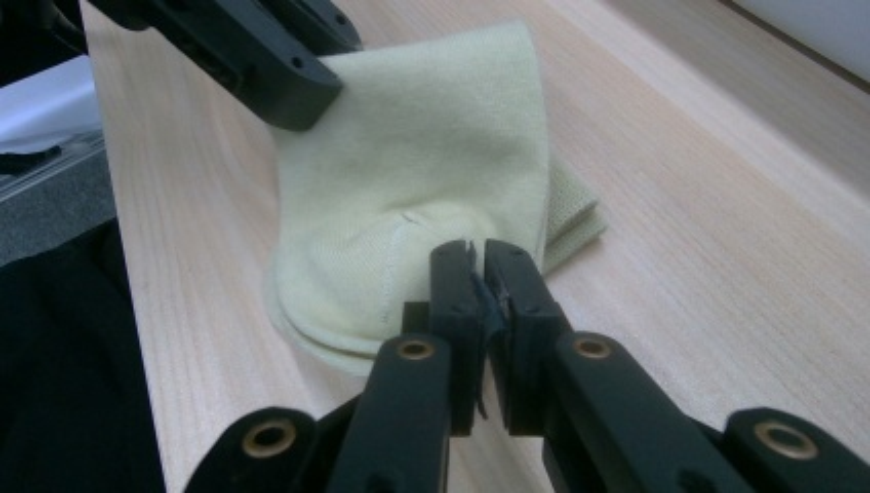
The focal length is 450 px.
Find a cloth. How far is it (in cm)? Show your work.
Pixel: (417, 169)
Edges: (280, 241), (545, 135)
Span in the image = √((545 - 280)² + (241 - 135)²) = 285 px
Real span ≈ 6.9 cm
Distance from the camera = focal length · real span / span in the image = 450 · 6.9 / 285 = 10.9 cm
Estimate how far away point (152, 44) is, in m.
0.219
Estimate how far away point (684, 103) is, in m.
0.152
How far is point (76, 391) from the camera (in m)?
0.236
